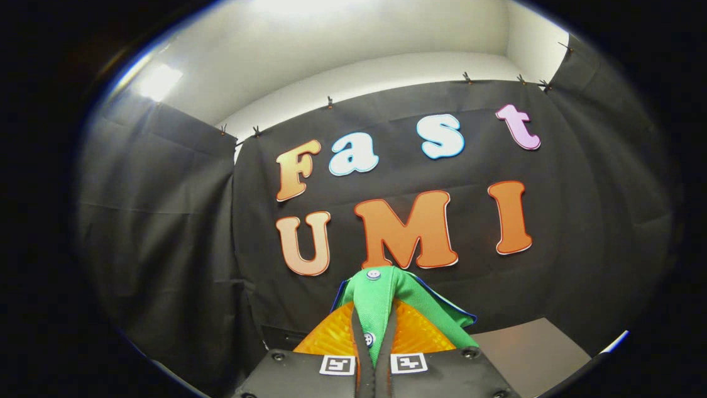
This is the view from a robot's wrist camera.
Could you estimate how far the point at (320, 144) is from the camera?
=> About 104 cm
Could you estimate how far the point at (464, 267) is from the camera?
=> About 63 cm
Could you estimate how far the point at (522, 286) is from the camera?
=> About 50 cm
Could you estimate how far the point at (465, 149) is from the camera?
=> About 74 cm
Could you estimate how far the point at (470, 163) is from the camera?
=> About 71 cm
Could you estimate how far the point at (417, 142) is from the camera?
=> About 83 cm
